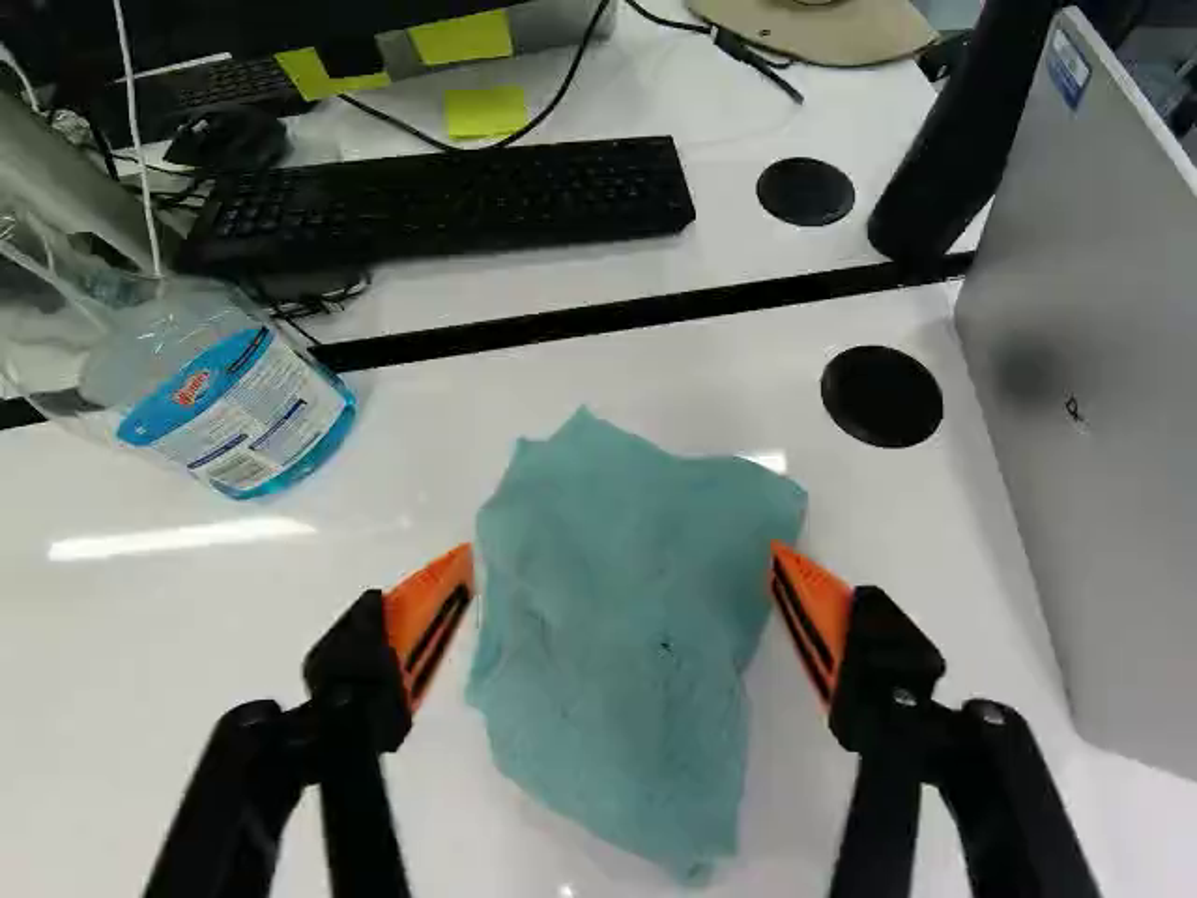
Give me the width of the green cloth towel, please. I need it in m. 0.161
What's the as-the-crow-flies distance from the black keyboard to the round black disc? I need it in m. 0.395
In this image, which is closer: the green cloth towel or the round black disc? green cloth towel
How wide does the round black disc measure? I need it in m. 0.091
